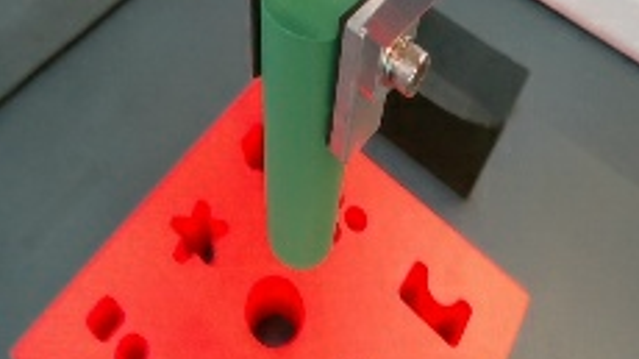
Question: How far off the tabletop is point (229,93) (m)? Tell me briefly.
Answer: Its height is 0.000 m.

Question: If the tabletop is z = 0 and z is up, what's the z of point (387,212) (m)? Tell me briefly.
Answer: It's 0.049 m up.

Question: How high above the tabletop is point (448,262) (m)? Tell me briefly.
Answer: It's 0.049 m up.

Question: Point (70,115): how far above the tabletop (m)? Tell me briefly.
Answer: It's 0.000 m up.

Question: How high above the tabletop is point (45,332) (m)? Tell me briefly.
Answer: It's 0.049 m up.

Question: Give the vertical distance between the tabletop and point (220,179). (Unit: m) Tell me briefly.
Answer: Its height is 0.049 m.

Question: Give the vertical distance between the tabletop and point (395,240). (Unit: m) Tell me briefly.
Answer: Its height is 0.049 m.

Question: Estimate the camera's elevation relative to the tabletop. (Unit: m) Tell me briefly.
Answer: It's 0.304 m up.

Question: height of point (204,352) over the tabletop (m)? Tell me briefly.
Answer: Its height is 0.049 m.

